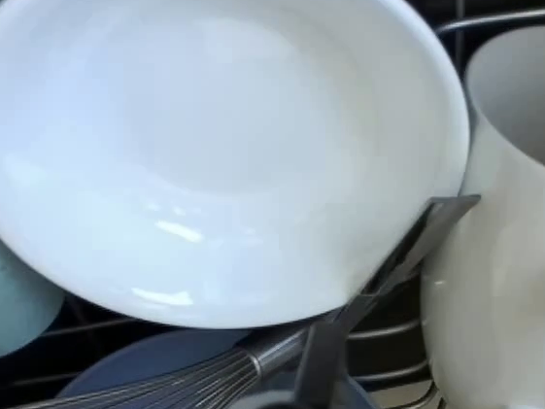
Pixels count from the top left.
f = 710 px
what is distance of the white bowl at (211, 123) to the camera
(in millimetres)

224 millimetres

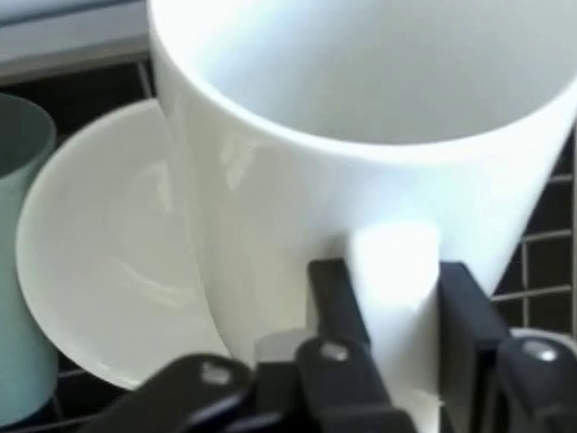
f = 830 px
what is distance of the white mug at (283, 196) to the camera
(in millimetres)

158 millimetres

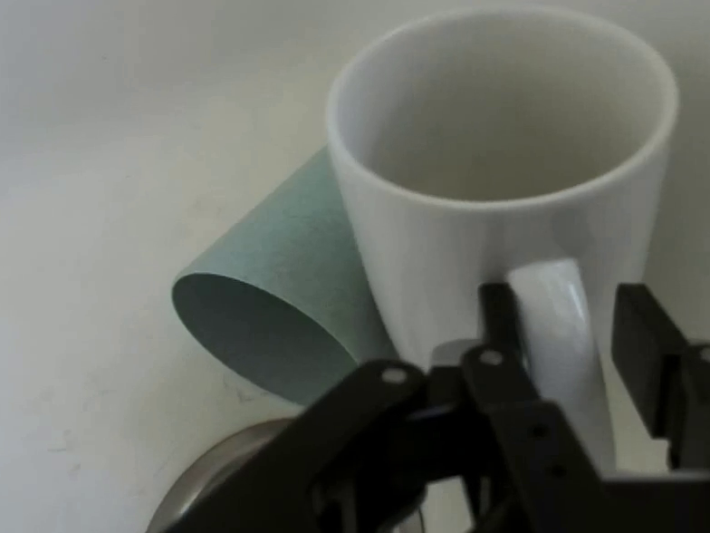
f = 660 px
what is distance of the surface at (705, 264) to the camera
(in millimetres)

266 millimetres

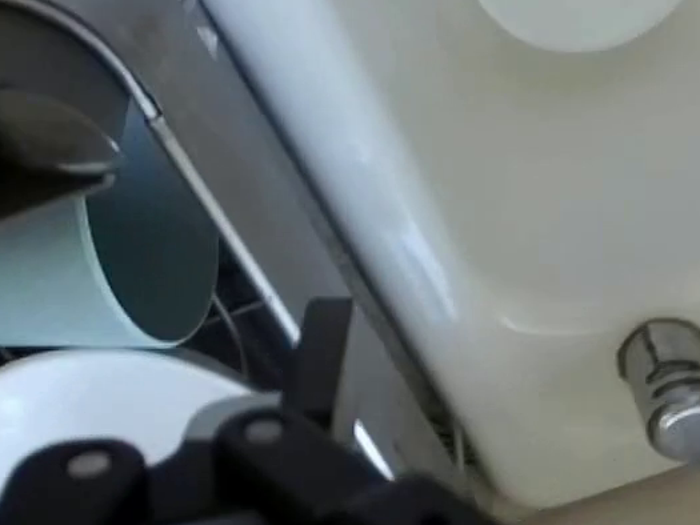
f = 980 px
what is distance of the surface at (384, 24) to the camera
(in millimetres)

552 millimetres

